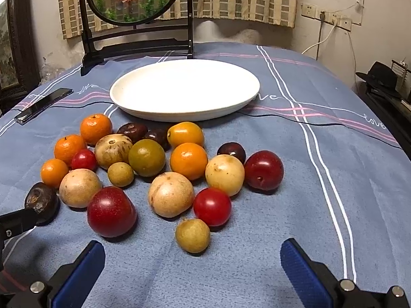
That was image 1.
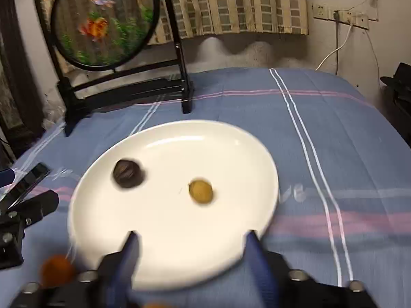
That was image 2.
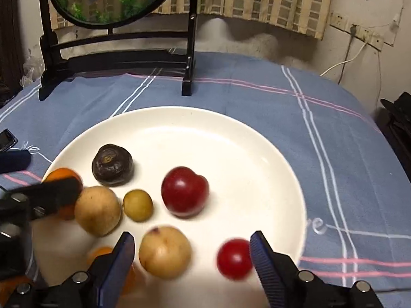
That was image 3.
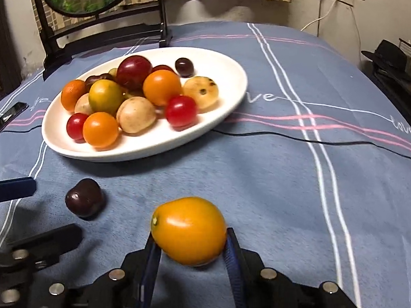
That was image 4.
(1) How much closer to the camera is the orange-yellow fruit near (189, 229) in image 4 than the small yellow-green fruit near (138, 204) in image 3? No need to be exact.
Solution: 3 inches
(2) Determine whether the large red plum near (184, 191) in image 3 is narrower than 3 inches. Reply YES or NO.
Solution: YES
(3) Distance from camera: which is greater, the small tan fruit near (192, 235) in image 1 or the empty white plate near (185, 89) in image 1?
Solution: the empty white plate
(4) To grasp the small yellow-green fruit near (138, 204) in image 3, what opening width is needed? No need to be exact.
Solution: ~1 inch
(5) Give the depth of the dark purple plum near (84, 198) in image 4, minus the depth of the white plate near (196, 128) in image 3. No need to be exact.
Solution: -4 inches
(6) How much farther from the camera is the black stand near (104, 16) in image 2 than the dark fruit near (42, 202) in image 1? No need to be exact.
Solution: 7 inches
